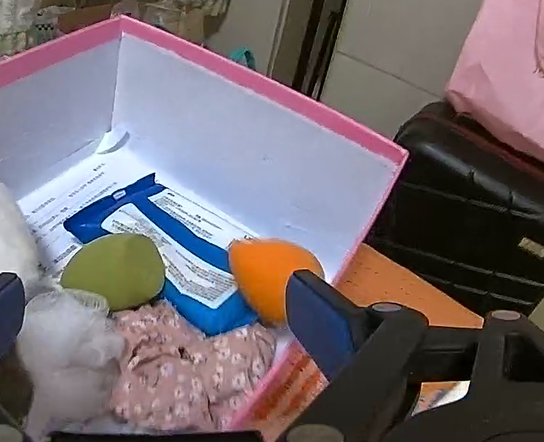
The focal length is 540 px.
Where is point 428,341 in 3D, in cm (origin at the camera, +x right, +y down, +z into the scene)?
(2.9, 2.2, 9.6)

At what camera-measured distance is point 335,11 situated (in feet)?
3.293

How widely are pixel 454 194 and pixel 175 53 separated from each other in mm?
600

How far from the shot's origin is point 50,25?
100.9cm

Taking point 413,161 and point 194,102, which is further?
point 413,161

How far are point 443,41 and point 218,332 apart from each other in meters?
0.814

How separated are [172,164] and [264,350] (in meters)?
0.170

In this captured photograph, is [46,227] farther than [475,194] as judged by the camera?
No

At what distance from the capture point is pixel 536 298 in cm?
81.6

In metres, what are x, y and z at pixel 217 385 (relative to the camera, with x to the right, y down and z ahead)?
(-0.022, 0.072, 0.229)

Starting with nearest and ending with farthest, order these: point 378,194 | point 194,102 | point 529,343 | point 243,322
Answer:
point 529,343
point 243,322
point 378,194
point 194,102

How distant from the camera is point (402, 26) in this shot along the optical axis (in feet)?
3.046

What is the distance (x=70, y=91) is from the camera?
319mm

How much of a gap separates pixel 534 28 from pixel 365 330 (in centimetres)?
80.8

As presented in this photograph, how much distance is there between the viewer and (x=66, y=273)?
26.4 centimetres

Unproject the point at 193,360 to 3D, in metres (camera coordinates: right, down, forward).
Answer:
(-0.034, 0.064, 0.240)

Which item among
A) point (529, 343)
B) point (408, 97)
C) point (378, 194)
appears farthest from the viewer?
point (408, 97)

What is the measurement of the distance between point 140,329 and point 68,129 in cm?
16.1

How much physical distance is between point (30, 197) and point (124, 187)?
6.5cm

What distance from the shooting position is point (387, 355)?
0.088 metres

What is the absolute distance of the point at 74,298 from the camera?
0.232 meters

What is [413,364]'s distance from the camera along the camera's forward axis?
0.089m

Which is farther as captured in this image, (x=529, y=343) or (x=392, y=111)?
(x=392, y=111)
